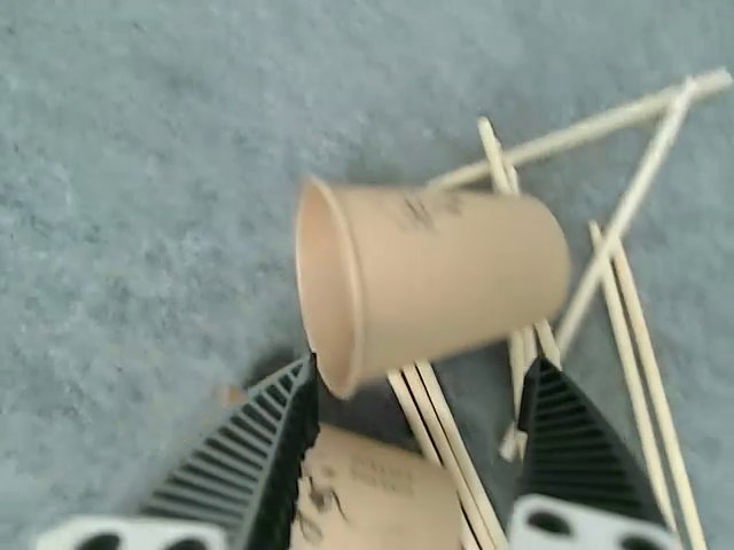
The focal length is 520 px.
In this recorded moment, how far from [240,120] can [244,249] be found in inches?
2.18

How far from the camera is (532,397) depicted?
0.103m

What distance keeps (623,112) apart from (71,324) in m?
0.257

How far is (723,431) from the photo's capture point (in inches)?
9.18

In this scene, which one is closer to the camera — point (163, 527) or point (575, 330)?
point (163, 527)

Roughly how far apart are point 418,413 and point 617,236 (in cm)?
12.0

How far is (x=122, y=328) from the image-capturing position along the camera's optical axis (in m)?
0.210

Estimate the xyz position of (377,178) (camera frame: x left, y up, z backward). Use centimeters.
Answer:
(-0.6, 4.3, -22.6)

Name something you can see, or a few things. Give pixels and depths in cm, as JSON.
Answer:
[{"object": "paper cup", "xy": [430, 282], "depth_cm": 15.4}]

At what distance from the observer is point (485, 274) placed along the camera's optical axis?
0.540ft

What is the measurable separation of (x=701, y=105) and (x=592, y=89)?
5.5 centimetres

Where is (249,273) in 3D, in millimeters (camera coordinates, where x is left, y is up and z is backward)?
(48, 1, -217)

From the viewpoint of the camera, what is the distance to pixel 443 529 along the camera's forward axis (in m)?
0.167

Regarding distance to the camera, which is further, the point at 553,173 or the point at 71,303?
the point at 553,173

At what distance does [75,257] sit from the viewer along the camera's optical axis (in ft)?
0.690

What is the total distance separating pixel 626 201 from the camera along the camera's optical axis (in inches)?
9.34

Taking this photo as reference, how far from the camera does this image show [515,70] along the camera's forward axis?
0.777 ft

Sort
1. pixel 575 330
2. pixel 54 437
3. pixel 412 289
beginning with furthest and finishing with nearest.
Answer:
1. pixel 575 330
2. pixel 54 437
3. pixel 412 289
